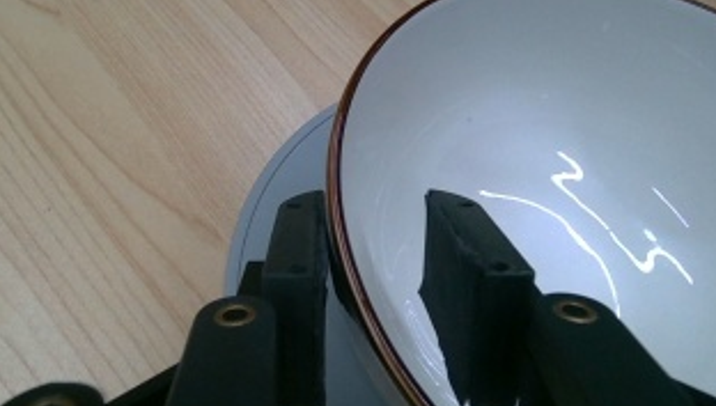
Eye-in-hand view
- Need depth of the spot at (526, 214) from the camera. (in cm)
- I'd say 14 cm.
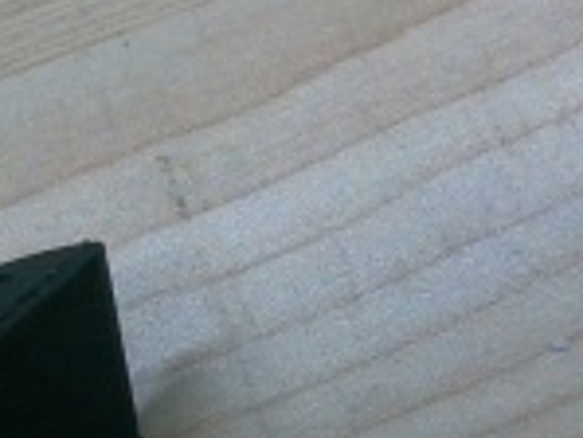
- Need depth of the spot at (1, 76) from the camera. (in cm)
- I'd say 13 cm.
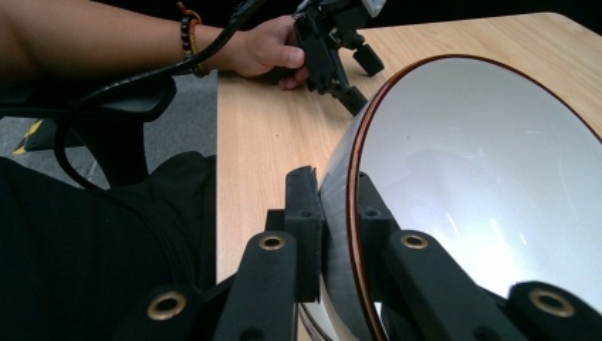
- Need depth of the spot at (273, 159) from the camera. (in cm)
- I'd say 32 cm.
